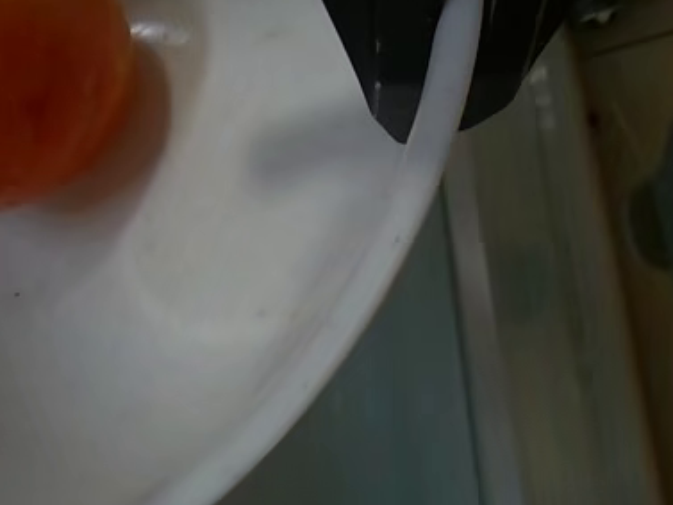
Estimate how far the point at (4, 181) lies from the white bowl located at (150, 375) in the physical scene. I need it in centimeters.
4.5 cm

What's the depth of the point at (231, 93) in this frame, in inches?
5.8 in

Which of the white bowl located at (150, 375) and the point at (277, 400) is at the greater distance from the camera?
the white bowl located at (150, 375)

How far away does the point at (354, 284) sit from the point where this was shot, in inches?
3.0 in

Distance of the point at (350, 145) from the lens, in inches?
4.9 in

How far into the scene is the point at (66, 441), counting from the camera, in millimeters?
127 mm

